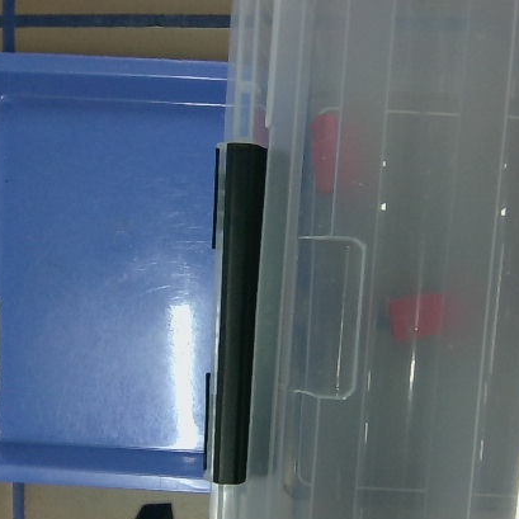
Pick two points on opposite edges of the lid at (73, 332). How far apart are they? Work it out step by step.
Actual size ≈ 33.4 cm
Opposite edges: (67, 483), (86, 57)
Size in the image = √((86 - 67)² + (483 - 57)²) = 426 px
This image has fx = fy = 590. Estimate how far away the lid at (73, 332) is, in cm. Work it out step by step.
Distance from the camera = focal length × actual size / size in the image = 590 × 33.4 / 426 = 46.3 cm
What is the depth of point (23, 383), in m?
0.485
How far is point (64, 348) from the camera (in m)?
0.482
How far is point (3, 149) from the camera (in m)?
0.472
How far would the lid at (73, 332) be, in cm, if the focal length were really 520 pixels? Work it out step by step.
Distance from the camera = focal length × actual size / size in the image = 520 × 33.4 / 426 = 40.8 cm
